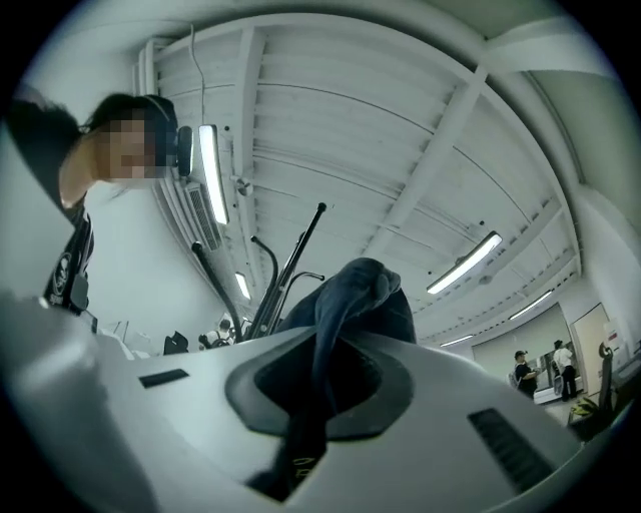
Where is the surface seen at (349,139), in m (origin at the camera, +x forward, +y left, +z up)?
(1.184, -0.257, 1.033)

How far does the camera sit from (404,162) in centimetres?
120.5

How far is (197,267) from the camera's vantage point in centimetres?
301.6

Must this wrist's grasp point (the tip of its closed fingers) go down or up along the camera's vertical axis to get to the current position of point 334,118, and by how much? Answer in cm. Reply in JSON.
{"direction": "up", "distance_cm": 123.3}

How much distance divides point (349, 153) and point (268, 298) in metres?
1.464

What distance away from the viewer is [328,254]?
234.9 centimetres

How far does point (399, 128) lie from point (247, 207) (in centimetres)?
183.9

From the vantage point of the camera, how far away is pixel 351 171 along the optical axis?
1399 mm

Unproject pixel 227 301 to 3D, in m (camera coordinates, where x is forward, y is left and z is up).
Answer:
(0.257, 0.178, -0.092)

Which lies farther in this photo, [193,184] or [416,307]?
[416,307]

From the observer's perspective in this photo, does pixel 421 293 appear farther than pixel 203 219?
Yes

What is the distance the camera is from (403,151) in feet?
3.734

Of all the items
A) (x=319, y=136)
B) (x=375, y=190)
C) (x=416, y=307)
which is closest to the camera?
(x=319, y=136)

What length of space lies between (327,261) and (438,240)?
64.62 inches

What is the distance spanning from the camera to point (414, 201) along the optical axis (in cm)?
124.7

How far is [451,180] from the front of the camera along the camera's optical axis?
3.804 ft

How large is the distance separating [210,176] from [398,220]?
2.050 metres

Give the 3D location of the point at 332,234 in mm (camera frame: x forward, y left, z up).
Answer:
(2040, -152, 245)

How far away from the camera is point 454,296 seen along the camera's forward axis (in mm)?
2211

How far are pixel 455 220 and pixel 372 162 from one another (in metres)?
1.204

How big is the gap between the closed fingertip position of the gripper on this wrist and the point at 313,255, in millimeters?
2329

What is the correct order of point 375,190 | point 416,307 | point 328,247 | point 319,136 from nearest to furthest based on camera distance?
point 319,136, point 375,190, point 328,247, point 416,307

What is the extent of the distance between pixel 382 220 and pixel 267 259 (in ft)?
6.898

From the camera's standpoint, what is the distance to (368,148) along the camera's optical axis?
1203 mm

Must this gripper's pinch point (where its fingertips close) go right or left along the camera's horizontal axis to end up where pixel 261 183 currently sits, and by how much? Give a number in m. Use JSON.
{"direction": "left", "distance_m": 0.613}

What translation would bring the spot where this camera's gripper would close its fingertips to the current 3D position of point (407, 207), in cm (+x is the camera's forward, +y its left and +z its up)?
(121.2, -84.0, 48.9)

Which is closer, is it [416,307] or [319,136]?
[319,136]
